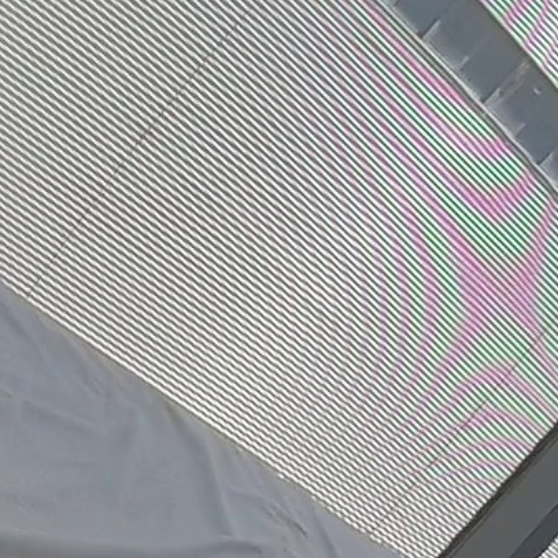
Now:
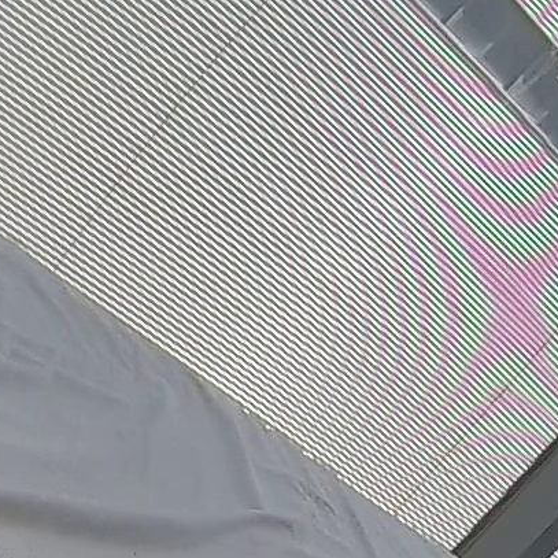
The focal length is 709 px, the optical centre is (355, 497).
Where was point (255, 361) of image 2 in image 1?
[232, 378]
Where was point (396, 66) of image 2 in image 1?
[368, 83]
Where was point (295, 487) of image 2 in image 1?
[269, 506]
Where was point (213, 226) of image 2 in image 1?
[187, 246]
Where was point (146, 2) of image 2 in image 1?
[117, 23]
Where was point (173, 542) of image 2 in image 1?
out of view
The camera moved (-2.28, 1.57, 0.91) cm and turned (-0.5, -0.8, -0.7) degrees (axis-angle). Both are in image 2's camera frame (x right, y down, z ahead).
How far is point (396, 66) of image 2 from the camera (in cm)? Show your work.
Same point in image 1: (368, 83)
Lens distortion: too large to triangulate
Depth by eye ≈ 104.2 cm
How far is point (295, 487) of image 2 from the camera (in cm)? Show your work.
Same point in image 1: (269, 506)
Lens distortion: small
With the camera's turn undone = (269, 506) rotated by (0.5, 0.8, 0.7) degrees = (279, 499)
Disparity in x = 279 - 295 = -16 px
Pixels from centre = 279 - 355 = -76 px
Depth = (focal length × move right - pixels from centre × move ahead) / disparity = (709 × (-2.28) - (-76) × 0.91) / (-16) = (-1616.52 - (-69.16)) / (-16) = -1547.36 / (-16) = 96.7 cm
